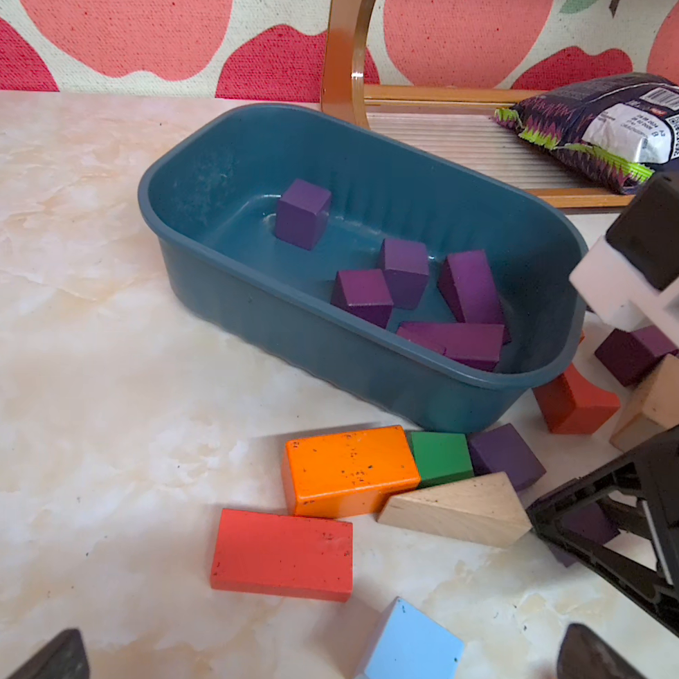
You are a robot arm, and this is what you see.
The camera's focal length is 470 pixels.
Question: So, the orange block near (341, 469) or the green block near (438, 449), which would you say is farther from the gripper's fingertips?
Answer: the green block

Question: Relative to the gripper, is the light-blue block near (410, 659) positioned on the left or the right in this image?
Answer: right

Question: Tell me: right or left, which direction moves the gripper away from the red block near (277, 556)?
Answer: right

